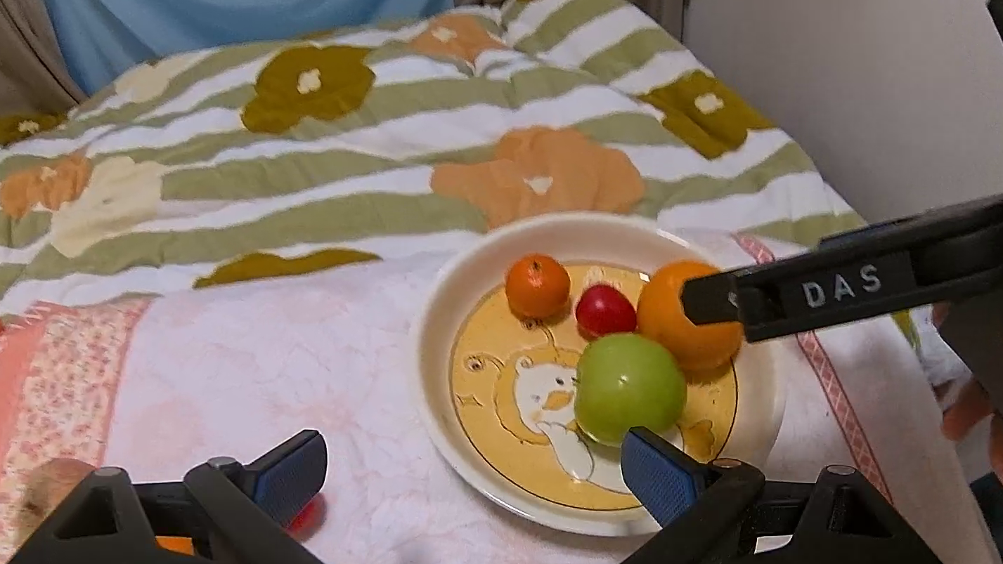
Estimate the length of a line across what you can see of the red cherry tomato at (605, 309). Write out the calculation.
Actual size ~ 3.3 cm
Endpoints: (575, 316), (631, 304)
Apparent size = sqrt((631 - 575)**2 + (316 - 304)**2) = 57 px
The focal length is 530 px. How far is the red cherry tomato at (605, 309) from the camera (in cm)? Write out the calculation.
Distance = focal length * actual size / apparent size = 530 * 3.3 / 57 = 30.7 cm
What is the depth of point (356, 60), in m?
0.839
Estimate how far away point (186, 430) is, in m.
0.278
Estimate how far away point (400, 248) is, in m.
0.624
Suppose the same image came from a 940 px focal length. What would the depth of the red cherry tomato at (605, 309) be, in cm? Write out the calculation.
Distance = focal length * actual size / apparent size = 940 * 3.3 / 57 = 54.4 cm
